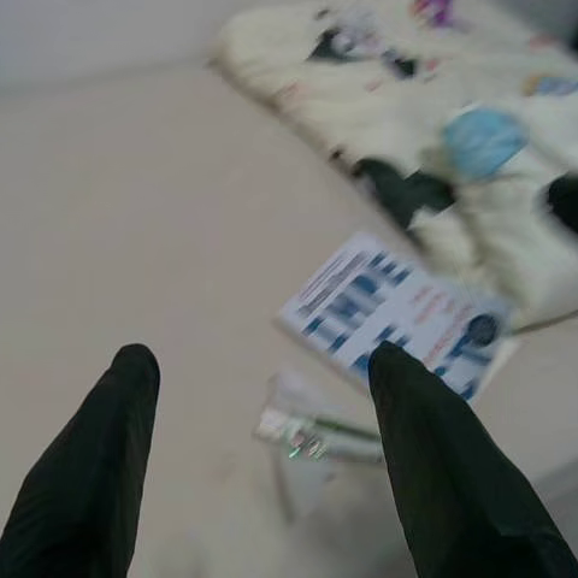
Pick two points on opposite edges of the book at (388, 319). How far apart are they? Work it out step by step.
Physical size: about 18.5 cm
Endpoints: (307, 281), (492, 369)
Size in the image = sqrt((492 - 307)^2 + (369 - 281)^2) = 205 px
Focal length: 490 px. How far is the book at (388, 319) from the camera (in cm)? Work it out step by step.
Distance = focal length * physical size / size in the image = 490 * 18.5 / 205 = 44.2 cm
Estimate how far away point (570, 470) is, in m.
0.395
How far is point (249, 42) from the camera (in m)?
0.817
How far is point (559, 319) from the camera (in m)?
0.479
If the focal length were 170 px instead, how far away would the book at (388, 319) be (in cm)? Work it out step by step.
Distance = focal length * physical size / size in the image = 170 * 18.5 / 205 = 15.3 cm
